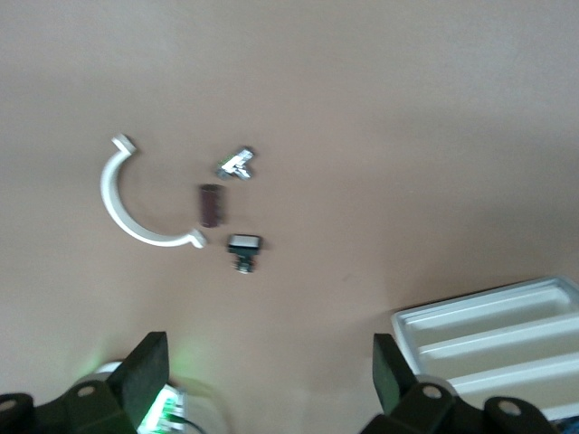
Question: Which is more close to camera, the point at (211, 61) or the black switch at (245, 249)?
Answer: The point at (211, 61)

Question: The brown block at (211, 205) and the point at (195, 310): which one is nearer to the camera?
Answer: The brown block at (211, 205)

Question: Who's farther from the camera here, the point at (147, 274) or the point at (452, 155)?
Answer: The point at (147, 274)

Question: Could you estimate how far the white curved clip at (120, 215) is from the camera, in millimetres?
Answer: Approx. 541mm

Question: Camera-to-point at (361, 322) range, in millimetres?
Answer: Approx. 628mm

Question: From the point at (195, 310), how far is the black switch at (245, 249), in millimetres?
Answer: Approx. 177mm

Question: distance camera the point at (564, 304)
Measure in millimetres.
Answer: Approx. 560mm

